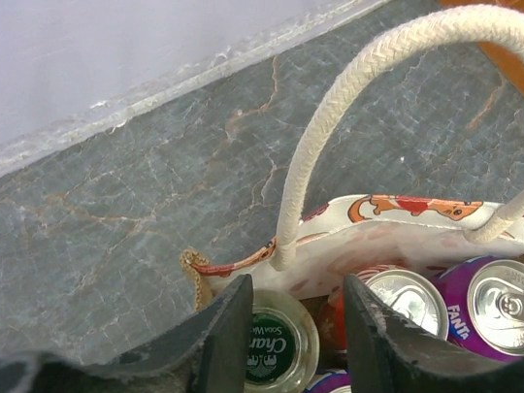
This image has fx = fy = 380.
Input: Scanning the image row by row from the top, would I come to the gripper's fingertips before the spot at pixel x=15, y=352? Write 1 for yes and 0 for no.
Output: 1
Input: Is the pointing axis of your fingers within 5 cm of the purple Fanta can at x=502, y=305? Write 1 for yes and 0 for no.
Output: 0
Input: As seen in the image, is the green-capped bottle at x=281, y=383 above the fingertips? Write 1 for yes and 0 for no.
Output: 0
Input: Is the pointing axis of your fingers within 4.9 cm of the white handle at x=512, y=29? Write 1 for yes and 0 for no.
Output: 0
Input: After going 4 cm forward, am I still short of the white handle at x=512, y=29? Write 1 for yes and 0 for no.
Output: 0
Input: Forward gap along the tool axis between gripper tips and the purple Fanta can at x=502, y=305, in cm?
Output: about 2.3 cm
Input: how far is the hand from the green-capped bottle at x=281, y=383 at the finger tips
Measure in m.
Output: about 0.058 m
